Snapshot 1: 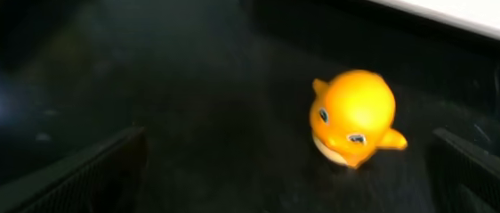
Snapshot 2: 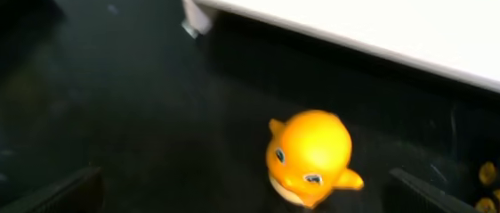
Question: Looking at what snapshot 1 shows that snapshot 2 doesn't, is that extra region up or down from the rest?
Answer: Down

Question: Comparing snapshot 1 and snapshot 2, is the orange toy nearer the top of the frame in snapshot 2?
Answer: No

